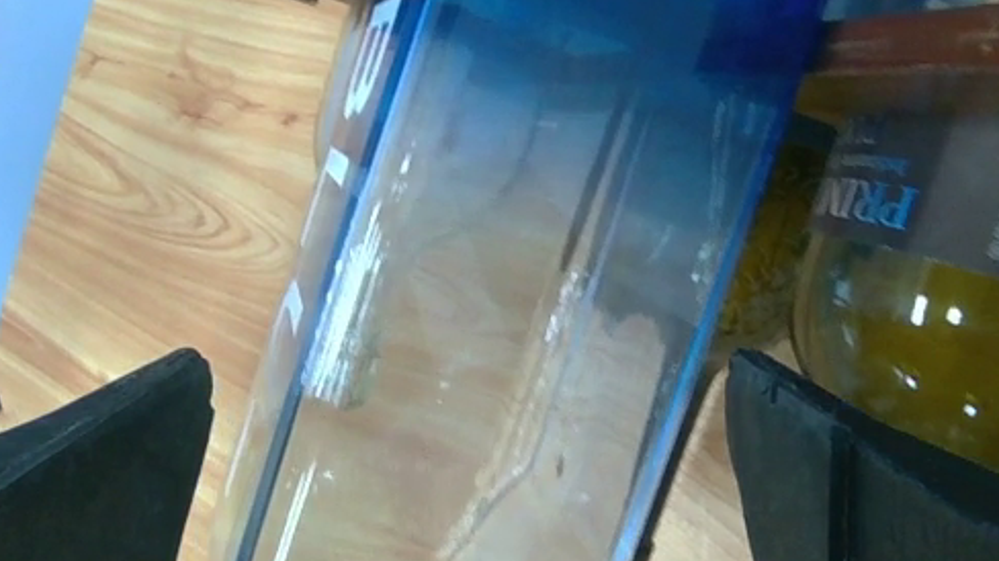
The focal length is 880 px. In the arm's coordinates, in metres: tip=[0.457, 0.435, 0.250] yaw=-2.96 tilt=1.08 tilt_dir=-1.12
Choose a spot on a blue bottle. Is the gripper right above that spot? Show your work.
Blue bottle: pixel (590, 25)
Spot straight below the gripper: (466, 370)
Error right in the picture ≈ 0.031 m
Error up in the picture ≈ 0.048 m
Picture right, in the arm's axes = (cos(yaw), sin(yaw)) = (cos(-2.96), sin(-2.96)) = (-0.984, -0.181)
Picture up, in the arm's axes = (-sin(yaw), cos(yaw)) = (0.181, -0.984)
Move = error right * picture right + error up * picture up = 0.031 * (-0.984, -0.181) + 0.048 * (0.181, -0.984) = (-0.022, -0.053) m
New position = tip + move = (0.457, 0.435) + (-0.022, -0.053) = (0.435, 0.382) m
Distance to move = sqrt((-0.022)^2 + (-0.053)^2) = 0.057 m
Lined up (within 0.02 m)? 0.057 >= 0.02, so no
